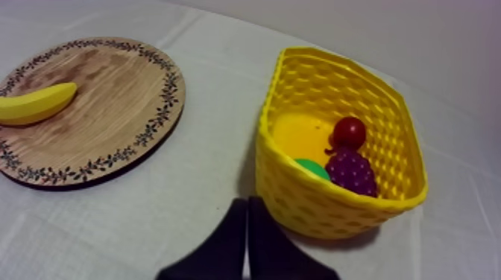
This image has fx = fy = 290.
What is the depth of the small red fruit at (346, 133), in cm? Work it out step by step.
Physical span: about 4.4 cm
Endpoints: (332, 133), (365, 133)
Apparent span = 365 - 332 = 33 px
Depth = focal length * physical span / apparent span = 290 * 4.4 / 33 = 38.7 cm
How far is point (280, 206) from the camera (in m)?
0.261
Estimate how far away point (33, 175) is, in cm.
23.9
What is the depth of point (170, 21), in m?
0.530
